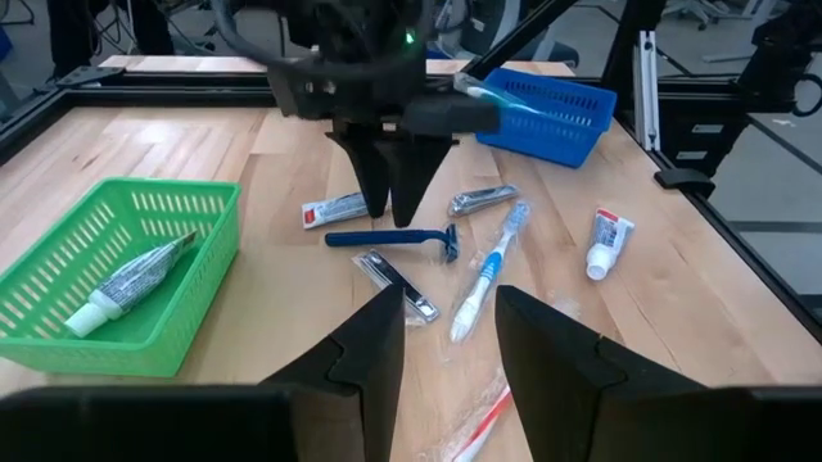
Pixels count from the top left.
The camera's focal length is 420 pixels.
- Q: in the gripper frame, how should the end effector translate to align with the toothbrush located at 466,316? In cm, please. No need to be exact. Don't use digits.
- Three centimetres to the right, eleven centimetres down.
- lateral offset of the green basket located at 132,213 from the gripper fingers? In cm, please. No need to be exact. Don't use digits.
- Twenty-four centimetres to the left.
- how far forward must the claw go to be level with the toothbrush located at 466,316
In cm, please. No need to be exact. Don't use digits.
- Seventeen centimetres.
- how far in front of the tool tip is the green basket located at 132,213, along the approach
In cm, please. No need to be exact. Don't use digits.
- Twenty-three centimetres.
